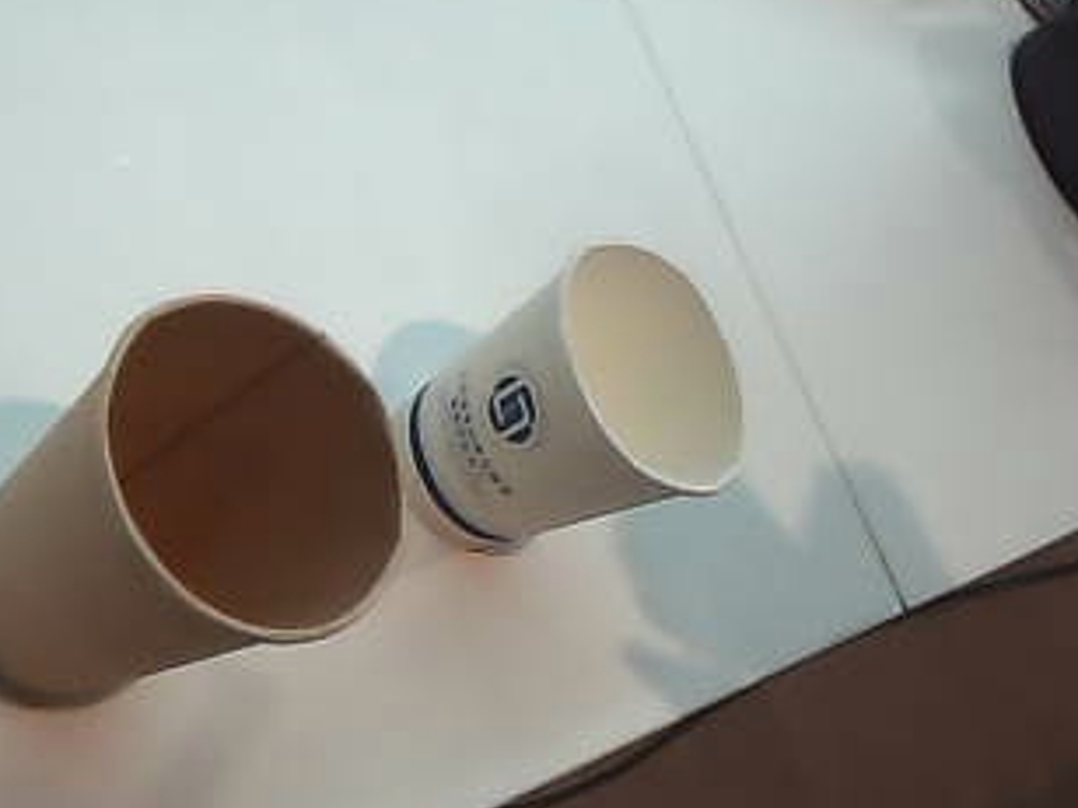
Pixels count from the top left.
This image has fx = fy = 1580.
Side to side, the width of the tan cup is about 0.066 meters.
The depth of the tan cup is 0.380 meters.
